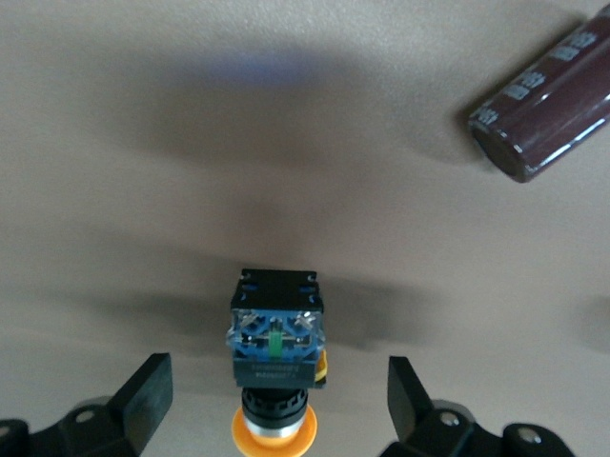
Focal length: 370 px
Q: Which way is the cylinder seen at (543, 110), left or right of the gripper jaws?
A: Right.
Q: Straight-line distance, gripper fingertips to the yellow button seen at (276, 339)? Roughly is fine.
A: Close to 0.03m.
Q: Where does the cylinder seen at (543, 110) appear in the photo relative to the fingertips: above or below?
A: In the photo, the cylinder seen at (543, 110) is above the fingertips.
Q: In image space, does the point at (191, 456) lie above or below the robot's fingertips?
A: In the image, the point at (191, 456) is below the robot's fingertips.
